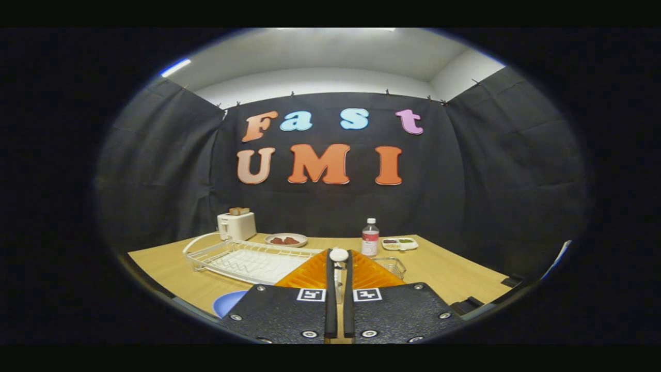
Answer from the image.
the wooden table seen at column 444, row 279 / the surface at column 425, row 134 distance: 0.905 meters
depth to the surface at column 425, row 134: 0.870 meters
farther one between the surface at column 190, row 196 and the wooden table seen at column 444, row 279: the surface at column 190, row 196
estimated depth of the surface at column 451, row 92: 0.885 meters
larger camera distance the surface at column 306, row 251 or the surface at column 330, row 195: the surface at column 330, row 195
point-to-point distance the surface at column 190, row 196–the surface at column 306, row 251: 0.942 meters
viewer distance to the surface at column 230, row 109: 1.011 meters
